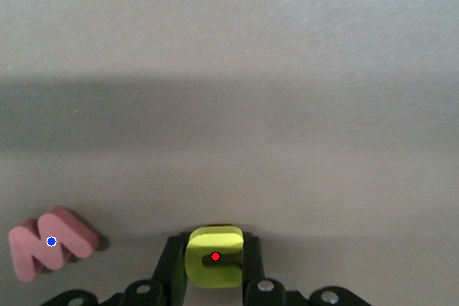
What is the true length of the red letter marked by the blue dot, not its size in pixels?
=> 3.5cm
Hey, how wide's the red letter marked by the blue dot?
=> 2.4cm
